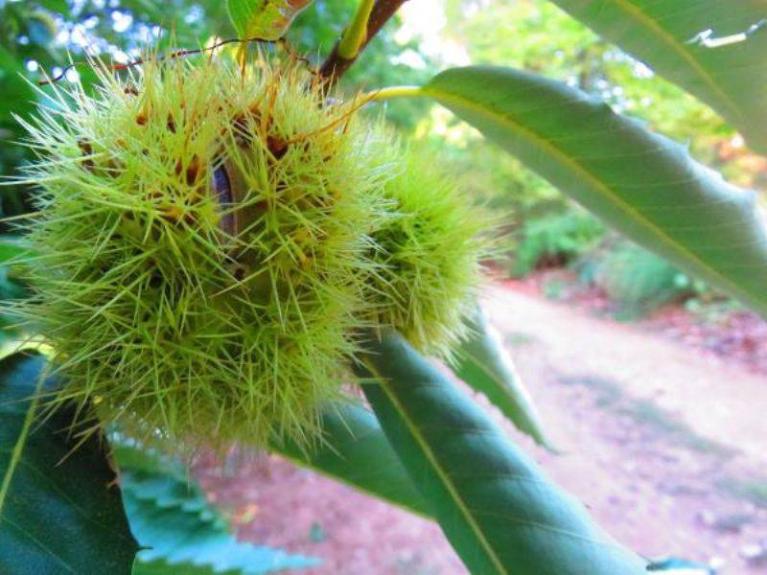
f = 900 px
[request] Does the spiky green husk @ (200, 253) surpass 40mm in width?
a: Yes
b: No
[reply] a
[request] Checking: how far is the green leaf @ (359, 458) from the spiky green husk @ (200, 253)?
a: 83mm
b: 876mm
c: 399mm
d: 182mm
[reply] a
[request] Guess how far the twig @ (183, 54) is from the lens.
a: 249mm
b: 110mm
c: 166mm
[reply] c
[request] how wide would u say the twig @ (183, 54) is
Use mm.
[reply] 1mm
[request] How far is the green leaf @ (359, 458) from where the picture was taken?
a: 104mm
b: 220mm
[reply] b
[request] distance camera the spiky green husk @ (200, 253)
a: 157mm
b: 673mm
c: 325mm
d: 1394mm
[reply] a
